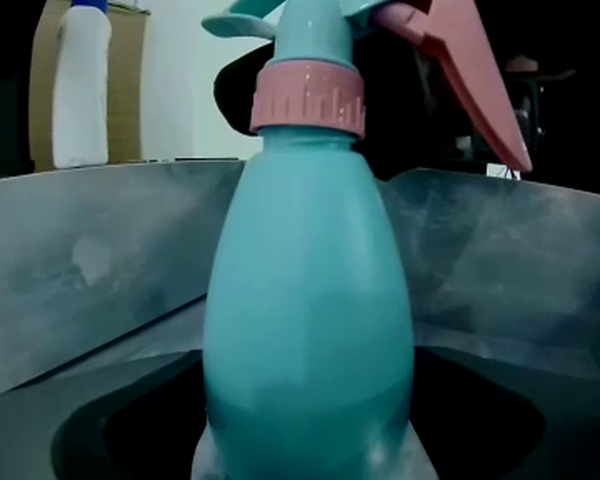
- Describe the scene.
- A teal spray bottle with a pink collar and trigger stands upright close to the camera, in front of a low, greyish, cloudy-looking barrier. Behind the barrier on the left are a white container with a blue top and a brown panel against a pale wall. The background on the right is dark and cluttered.
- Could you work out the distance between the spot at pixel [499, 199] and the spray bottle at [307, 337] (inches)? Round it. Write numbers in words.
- Seven inches
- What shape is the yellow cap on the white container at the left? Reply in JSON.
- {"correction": "The cap is blue, not yellow", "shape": "not clear, as it is cut off by the top of the photo"}
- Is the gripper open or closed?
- It's hard to tell, because the view of the gripper's jaws is mostly blocked.
